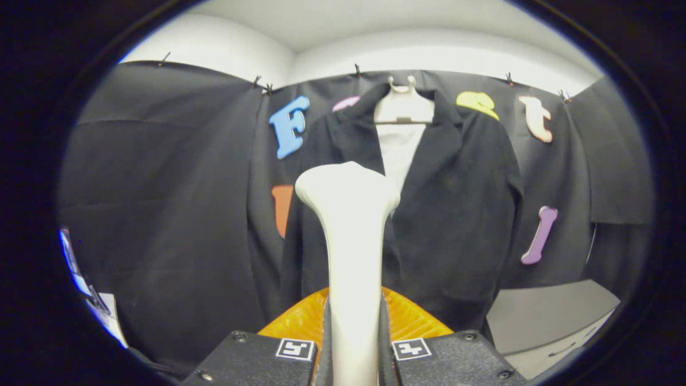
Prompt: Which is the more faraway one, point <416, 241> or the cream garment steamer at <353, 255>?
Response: Point <416, 241>.

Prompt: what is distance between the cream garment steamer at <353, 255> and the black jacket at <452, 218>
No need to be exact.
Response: 9 inches.

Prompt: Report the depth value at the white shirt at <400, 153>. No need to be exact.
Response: 12 inches.

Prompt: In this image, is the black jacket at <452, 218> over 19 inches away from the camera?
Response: No.

